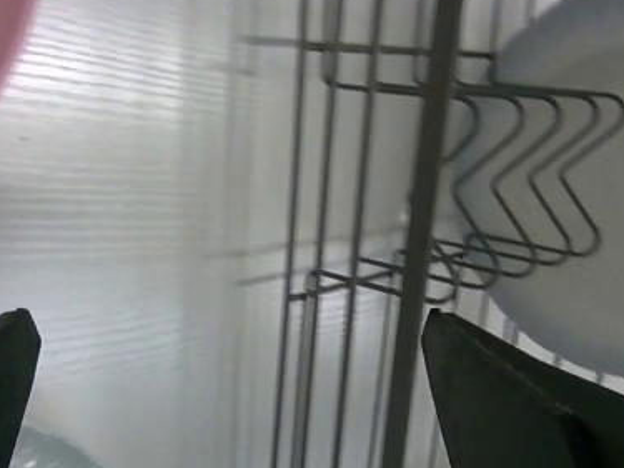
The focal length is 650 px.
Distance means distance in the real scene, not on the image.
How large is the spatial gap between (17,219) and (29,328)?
9.9cm

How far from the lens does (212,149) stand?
0.27 m

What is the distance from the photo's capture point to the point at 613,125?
33.0cm

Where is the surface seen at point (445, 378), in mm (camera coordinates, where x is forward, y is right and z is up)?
(134, 27, -29)

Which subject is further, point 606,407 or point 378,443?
point 378,443

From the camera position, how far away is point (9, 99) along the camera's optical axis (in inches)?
8.39

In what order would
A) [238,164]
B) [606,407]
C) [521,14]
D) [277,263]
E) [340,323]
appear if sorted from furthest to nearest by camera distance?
[521,14] > [340,323] > [277,263] > [238,164] > [606,407]

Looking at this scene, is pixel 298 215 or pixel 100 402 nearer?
pixel 100 402

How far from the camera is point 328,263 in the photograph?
336 mm

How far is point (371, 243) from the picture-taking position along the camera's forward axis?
0.35 meters

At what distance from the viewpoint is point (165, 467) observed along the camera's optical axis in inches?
11.76

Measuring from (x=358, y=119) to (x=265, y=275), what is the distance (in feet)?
0.29

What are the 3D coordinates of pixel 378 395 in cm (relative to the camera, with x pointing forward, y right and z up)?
(39.2, 3.9, -9.6)

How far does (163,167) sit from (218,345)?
0.09 metres

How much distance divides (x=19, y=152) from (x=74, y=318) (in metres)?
0.07

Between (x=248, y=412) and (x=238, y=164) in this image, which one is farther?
(x=248, y=412)

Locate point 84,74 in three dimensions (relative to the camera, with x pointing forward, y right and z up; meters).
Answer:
(0.229, -0.082, 0.058)

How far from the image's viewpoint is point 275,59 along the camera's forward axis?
284mm

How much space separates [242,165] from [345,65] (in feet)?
0.23

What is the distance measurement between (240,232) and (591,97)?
182 mm

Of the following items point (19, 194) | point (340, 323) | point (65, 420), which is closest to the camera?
point (19, 194)

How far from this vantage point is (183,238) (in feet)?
0.90

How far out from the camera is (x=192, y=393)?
299 mm
